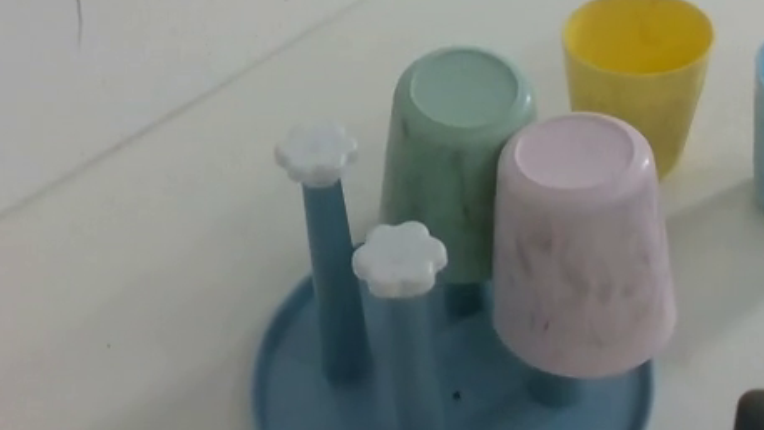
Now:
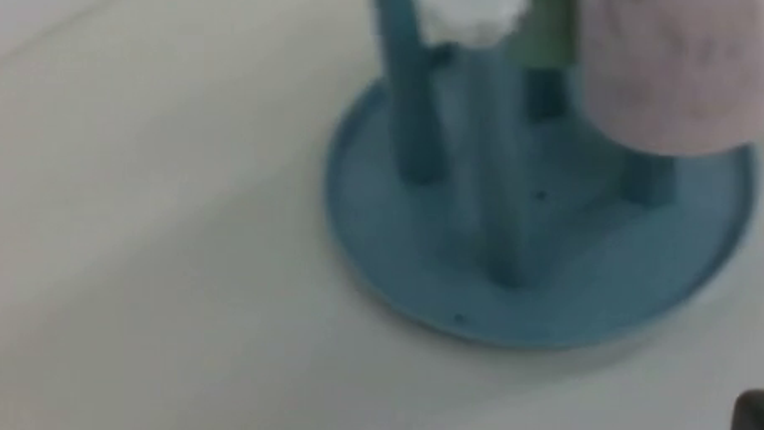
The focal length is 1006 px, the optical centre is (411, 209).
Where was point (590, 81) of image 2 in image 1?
[505, 308]
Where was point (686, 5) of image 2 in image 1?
[589, 256]
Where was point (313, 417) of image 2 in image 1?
out of view
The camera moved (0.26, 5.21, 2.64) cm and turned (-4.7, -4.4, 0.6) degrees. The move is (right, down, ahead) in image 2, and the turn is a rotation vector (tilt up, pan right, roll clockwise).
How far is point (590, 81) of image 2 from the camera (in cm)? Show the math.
In image 1: (505, 308)
Lens distortion: small
Corrected for the turn = (505, 308) rotated by (4.7, 4.4, -0.6) degrees = (584, 224)
Parallax in y = 224 - 81 = 143 px
Pixels from centre = 224 - 209 = 15 px
Depth = (focal length · move down - pixels from centre · move ahead) / parallax = (1006 · 5.21 - 15 · 2.64) / 143 = (5241.26 - 39.6) / 143 = 5201.66 / 143 = 36.4 cm
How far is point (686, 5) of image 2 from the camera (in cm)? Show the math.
In image 1: (589, 256)
Lens distortion: small
Corrected for the turn = (589, 256) rotated by (4.7, 4.4, -0.6) degrees = (670, 171)
Parallax in y = 171 - 5 = 166 px
Pixels from centre = 171 - 209 = -38 px
Depth = (focal length · move down - pixels from centre · move ahead) / parallax = (1006 · 5.21 - (-38) · 2.64) / 166 = (5241.26 - (-100.32)) / 166 = 5341.58 / 166 = 32.2 cm
